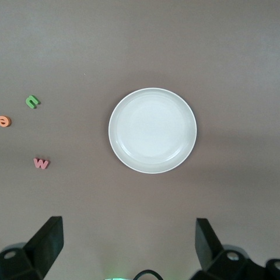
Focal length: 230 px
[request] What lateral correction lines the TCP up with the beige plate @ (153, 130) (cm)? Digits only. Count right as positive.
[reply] +3.1
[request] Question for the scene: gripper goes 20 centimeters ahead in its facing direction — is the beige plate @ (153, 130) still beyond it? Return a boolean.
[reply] true
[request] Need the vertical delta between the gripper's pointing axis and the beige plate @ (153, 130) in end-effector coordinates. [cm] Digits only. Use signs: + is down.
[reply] -4.2
